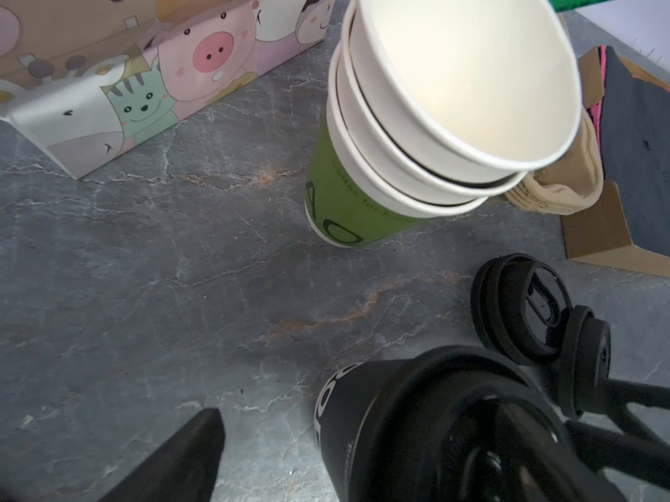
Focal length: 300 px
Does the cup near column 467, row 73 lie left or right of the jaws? right
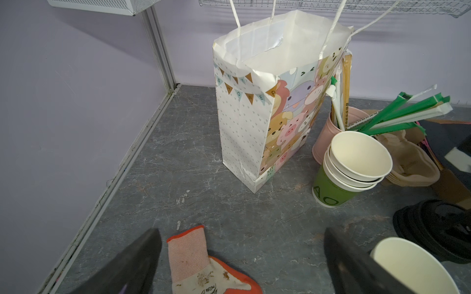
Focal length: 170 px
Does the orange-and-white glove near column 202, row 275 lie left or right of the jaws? left
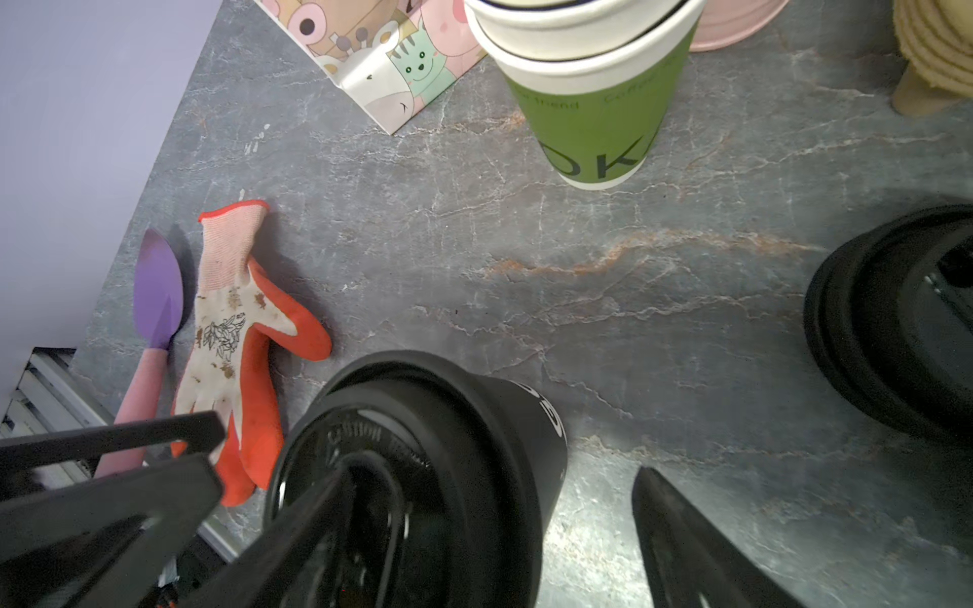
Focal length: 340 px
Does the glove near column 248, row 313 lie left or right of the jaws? left
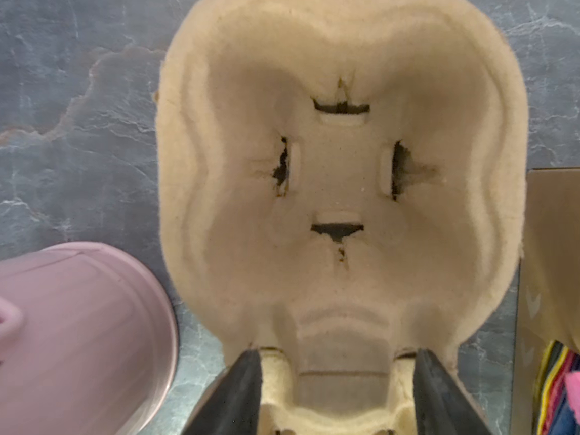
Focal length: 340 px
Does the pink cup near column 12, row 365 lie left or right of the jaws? left
